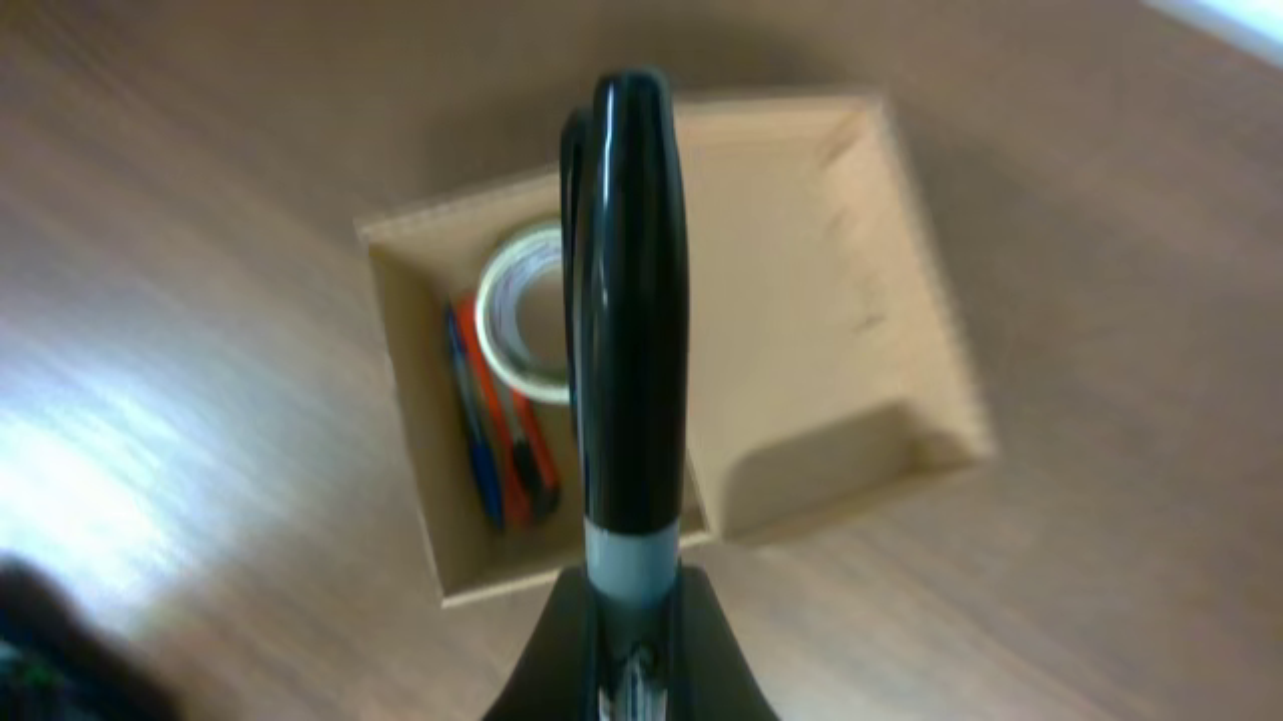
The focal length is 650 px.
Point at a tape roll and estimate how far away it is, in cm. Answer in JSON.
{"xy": [524, 343], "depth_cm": 39.9}
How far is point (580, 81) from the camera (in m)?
0.455
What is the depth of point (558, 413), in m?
0.415
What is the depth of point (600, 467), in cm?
7.8
